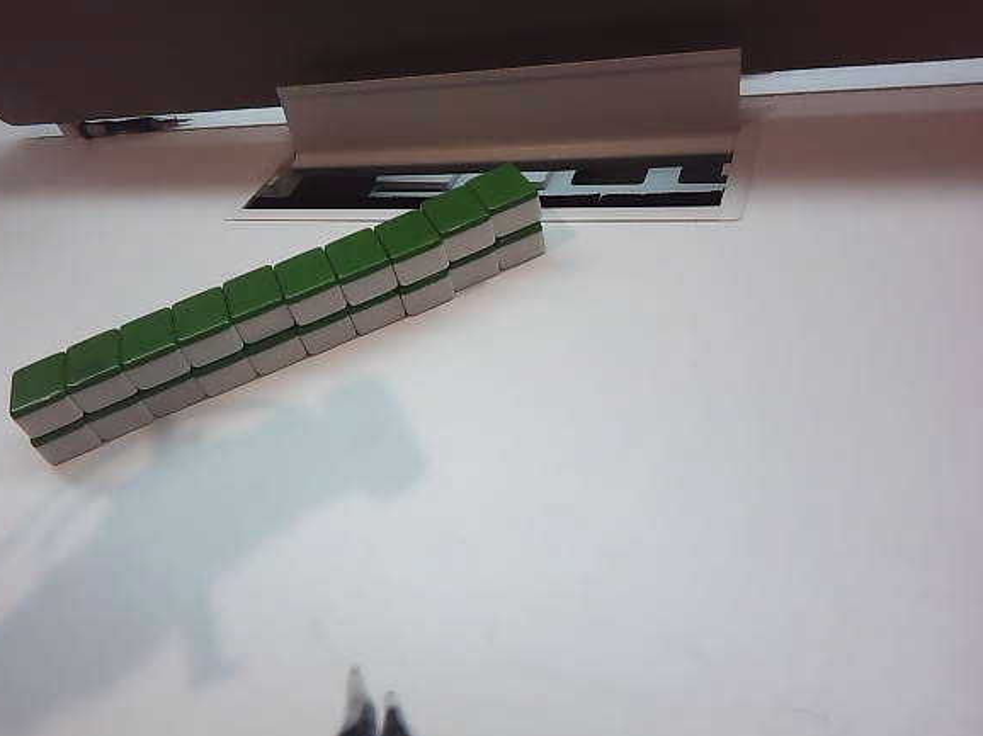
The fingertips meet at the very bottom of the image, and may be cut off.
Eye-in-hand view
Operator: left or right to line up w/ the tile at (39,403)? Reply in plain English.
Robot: It's left for the tile at (39,403).
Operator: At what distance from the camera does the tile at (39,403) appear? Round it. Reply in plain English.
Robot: About 0.44 m from the camera.
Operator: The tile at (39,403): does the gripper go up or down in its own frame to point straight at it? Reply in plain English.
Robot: Go down.
